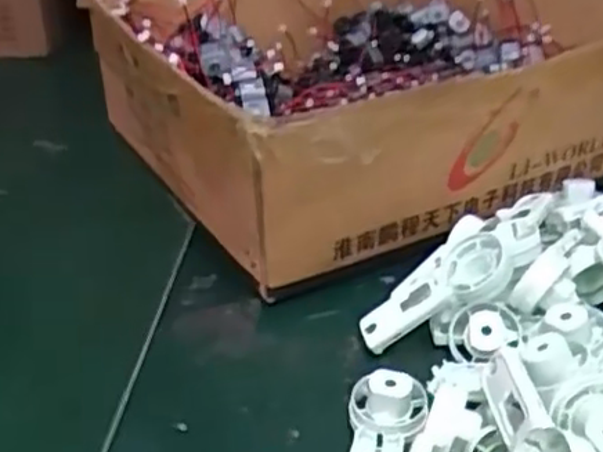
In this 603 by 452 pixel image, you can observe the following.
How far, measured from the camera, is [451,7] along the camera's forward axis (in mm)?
772

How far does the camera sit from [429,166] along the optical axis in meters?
0.524

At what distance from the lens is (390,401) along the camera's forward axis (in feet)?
1.376

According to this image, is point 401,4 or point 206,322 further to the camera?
point 401,4

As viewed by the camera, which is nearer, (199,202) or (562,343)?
(562,343)

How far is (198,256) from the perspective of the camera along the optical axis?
1.869 feet

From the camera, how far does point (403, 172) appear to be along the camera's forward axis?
51.4 centimetres

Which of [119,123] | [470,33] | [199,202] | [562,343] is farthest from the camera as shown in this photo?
[470,33]

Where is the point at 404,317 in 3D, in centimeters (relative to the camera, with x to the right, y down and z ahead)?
(5.8, 5.2, 47.0)

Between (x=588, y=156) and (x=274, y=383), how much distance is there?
0.302 m

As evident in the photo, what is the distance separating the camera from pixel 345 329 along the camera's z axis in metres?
0.499

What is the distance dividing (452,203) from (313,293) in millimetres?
113

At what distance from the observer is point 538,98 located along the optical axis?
54.6cm

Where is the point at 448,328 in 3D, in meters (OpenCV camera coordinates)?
(0.084, 0.058, 0.472)

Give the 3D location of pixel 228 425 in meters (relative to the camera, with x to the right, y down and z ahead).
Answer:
(-0.038, 0.104, 0.436)

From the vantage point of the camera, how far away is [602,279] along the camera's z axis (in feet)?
1.675

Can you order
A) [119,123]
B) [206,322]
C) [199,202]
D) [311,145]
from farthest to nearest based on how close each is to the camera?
[119,123]
[199,202]
[206,322]
[311,145]

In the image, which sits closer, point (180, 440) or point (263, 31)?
point (180, 440)

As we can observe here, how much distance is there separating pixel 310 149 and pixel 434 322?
4.73 inches

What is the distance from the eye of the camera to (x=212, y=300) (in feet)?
1.741

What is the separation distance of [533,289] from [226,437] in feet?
0.593

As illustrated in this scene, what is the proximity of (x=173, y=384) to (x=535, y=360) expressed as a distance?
199mm

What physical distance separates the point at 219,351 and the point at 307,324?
0.056m
